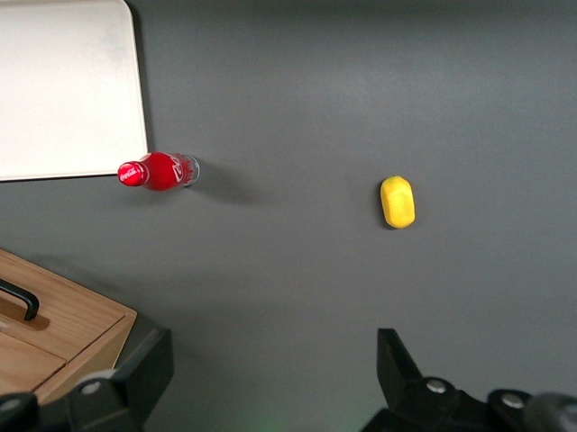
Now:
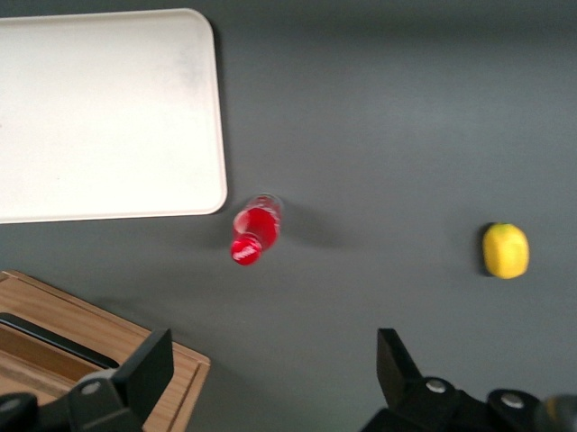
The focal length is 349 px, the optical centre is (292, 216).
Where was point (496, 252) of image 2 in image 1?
[386, 201]
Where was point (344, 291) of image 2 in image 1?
[258, 244]
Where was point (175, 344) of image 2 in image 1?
[105, 298]
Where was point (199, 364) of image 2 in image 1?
[125, 315]
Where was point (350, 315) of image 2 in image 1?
[264, 267]
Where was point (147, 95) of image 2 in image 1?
[77, 69]
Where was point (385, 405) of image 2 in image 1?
on the gripper
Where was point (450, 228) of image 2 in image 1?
[349, 183]
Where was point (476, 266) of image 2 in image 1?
[373, 219]
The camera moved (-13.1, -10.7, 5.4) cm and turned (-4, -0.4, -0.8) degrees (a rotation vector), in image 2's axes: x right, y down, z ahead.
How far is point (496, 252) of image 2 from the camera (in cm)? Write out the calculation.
Match in image 1: (386, 201)
Lens distortion: small
With the camera's turn undone = (386, 201) rotated by (4, 0.4, 0.8) degrees = (390, 178)
Shift in x = 390 - 496 = -106 px
Pixels from centre = 390 - 292 = 98 px
Depth = (focal length × move right - pixels from centre × move ahead) / shift = (349 × (-13.1) - 98 × 5.4) / (-106) = (-4571.9 - 529.2) / (-106) = -5101.1 / (-106) = 48.1 cm
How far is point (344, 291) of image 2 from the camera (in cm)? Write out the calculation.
Match in image 1: (258, 244)
Lens distortion: small
With the camera's turn undone = (258, 244) rotated by (4, 0.4, 0.8) degrees = (260, 219)
Shift in x = 260 - 344 = -84 px
Pixels from centre = 260 - 292 = -32 px
Depth = (focal length × move right - pixels from centre × move ahead) / shift = (349 × (-13.1) - (-32) × 5.4) / (-84) = (-4571.9 - (-172.8)) / (-84) = -4399.1 / (-84) = 52.4 cm
